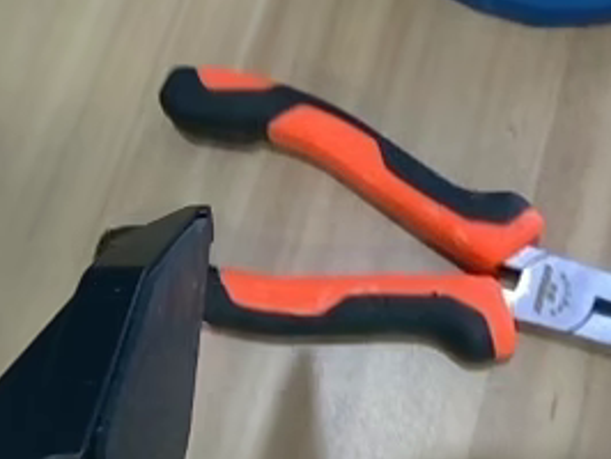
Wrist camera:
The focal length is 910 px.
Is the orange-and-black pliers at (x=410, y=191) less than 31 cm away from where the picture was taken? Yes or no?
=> yes
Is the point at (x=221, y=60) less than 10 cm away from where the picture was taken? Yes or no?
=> no
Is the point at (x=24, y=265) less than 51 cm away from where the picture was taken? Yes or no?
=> yes
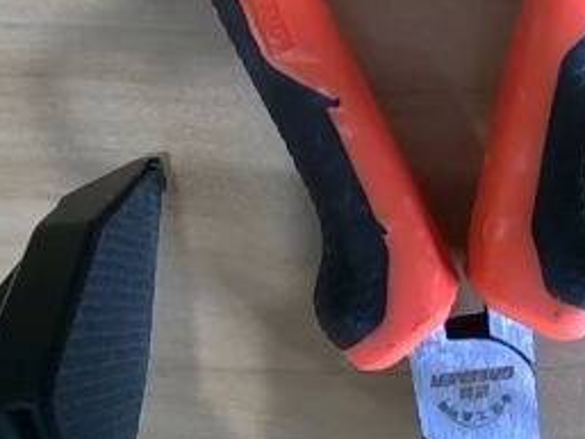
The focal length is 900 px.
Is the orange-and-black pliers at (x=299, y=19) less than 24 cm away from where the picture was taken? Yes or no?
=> yes
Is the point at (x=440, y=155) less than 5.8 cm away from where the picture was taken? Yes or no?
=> no
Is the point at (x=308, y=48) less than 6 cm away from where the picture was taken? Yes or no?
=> no
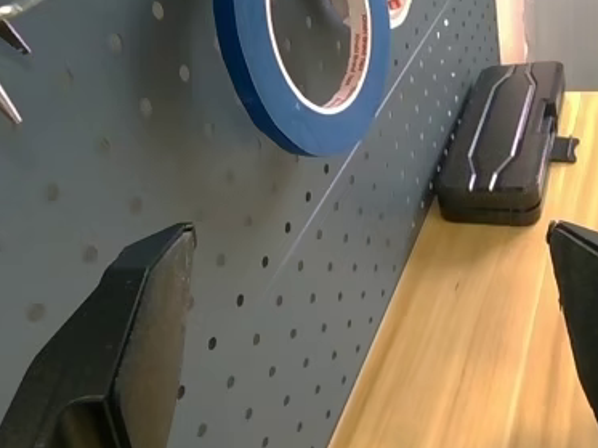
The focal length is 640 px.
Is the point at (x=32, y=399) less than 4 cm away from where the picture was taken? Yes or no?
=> no
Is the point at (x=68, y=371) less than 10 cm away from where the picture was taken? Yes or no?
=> yes
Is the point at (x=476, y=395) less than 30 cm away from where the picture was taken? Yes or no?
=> no
